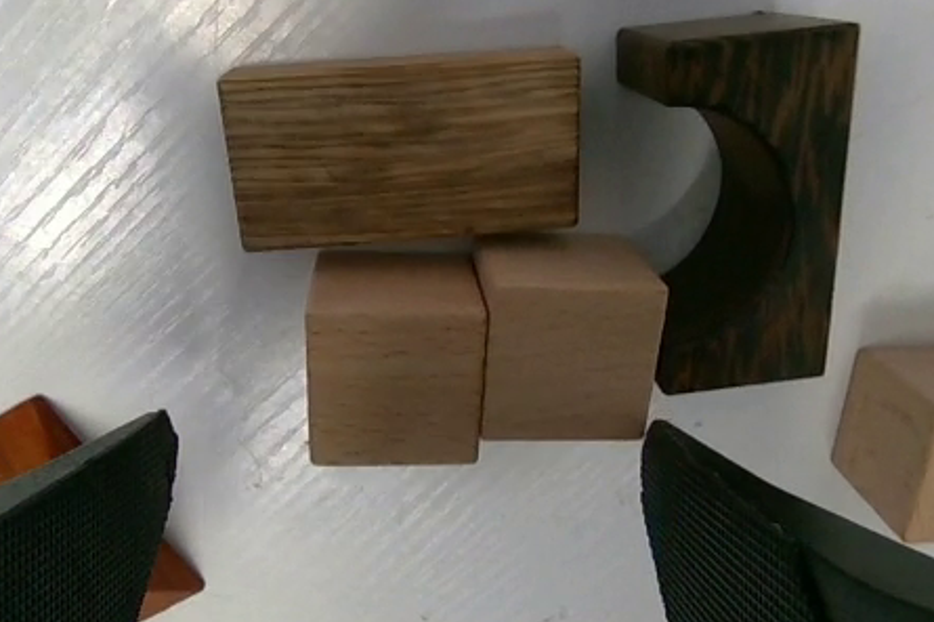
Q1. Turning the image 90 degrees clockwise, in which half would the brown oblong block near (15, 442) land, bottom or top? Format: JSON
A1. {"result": "top"}

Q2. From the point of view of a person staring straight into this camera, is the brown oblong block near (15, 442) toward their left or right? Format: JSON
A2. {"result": "right"}

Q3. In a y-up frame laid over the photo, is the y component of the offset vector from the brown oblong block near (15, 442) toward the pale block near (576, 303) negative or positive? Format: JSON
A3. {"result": "positive"}

